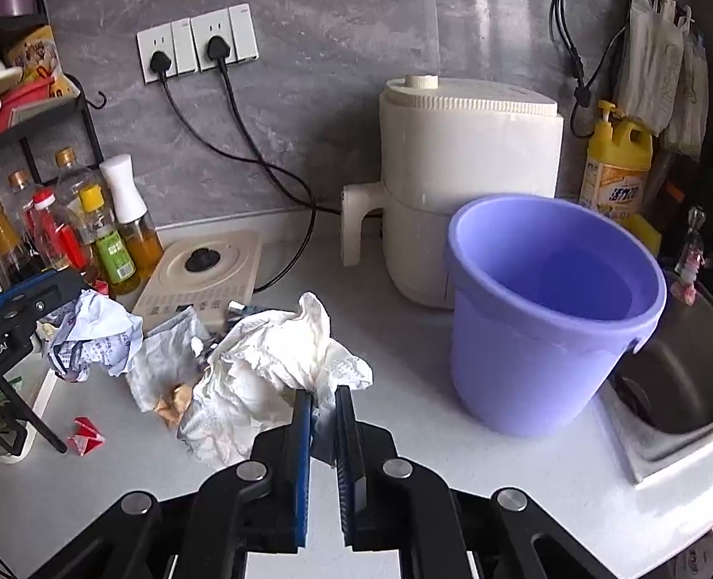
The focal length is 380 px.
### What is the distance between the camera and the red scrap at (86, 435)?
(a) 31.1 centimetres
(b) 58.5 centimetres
a

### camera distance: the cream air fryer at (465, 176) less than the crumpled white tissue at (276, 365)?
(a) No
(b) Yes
a

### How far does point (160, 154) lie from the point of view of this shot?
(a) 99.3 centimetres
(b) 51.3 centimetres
b

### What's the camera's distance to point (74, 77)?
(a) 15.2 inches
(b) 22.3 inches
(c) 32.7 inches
a

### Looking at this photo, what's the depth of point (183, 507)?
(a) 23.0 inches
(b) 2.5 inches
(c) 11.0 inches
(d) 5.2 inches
b

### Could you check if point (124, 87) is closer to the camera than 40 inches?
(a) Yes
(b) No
a

